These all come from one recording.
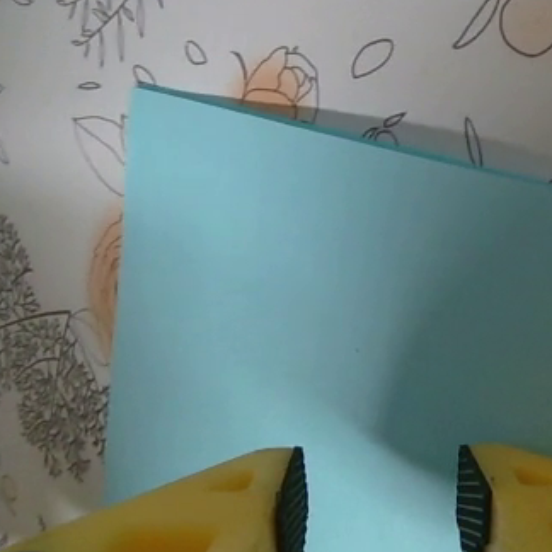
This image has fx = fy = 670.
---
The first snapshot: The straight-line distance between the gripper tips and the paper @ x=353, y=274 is 3.1 cm.
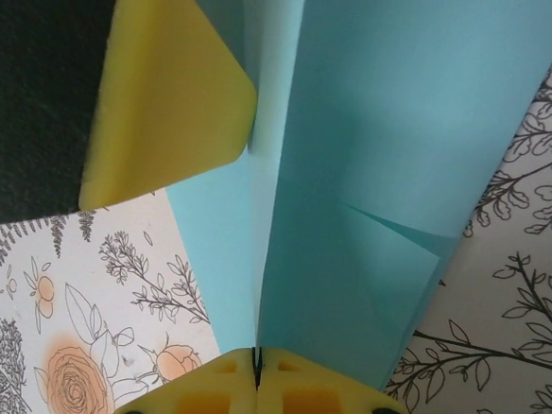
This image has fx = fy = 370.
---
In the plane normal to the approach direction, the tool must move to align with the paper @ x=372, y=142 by 2.7 cm to the right and 5.3 cm up.
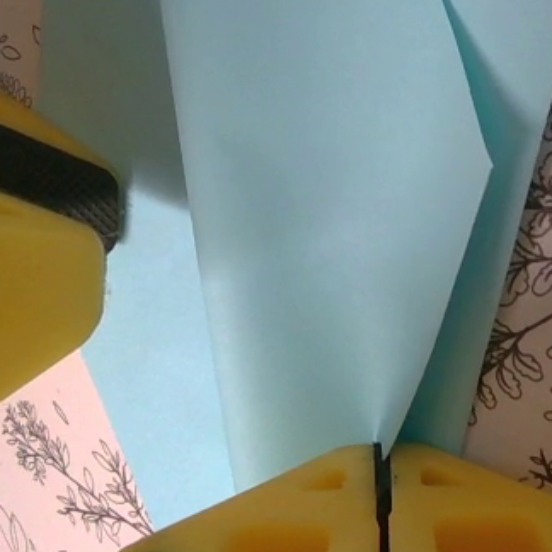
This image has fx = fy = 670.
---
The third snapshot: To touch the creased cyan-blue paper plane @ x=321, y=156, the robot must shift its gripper 0.8 cm to the left, 4.1 cm up and 1.8 cm forward.
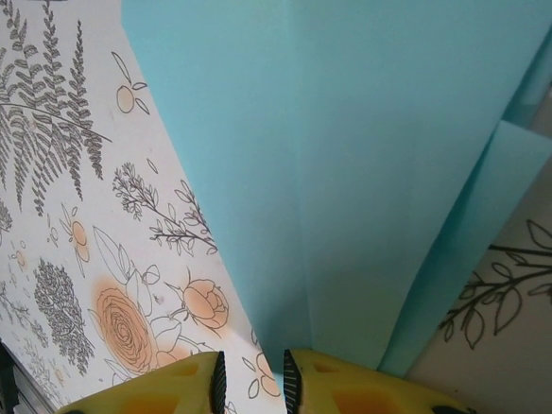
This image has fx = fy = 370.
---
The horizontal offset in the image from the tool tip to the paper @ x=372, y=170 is 2.1 cm to the right.
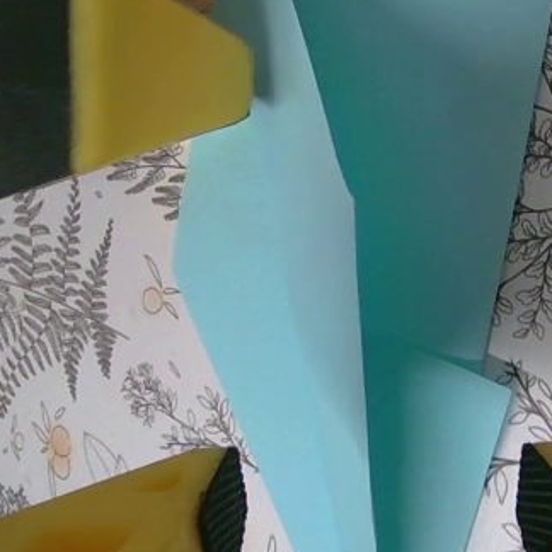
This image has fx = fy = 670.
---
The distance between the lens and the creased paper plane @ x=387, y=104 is 15.4 cm.
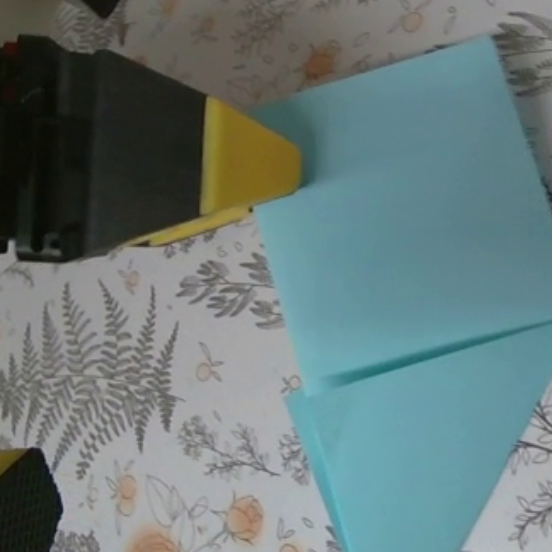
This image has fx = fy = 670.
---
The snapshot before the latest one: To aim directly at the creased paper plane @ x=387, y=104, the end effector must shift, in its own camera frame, up.
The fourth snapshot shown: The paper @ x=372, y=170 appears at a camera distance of 6.8 cm.
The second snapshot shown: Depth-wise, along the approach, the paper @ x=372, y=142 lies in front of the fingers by 1.7 cm.
